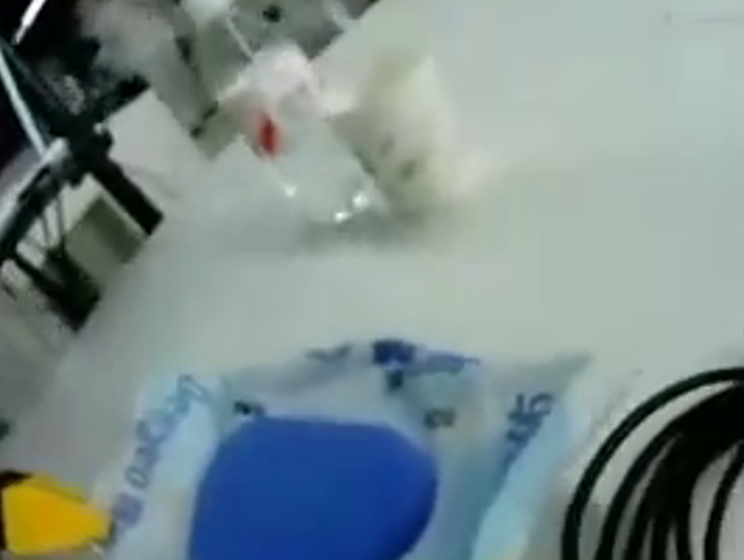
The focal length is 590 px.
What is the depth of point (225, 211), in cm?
50.9
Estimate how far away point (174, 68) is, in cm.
410.7
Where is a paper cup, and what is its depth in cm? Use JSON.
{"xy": [398, 124], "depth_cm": 28.4}
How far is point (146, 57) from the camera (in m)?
4.067
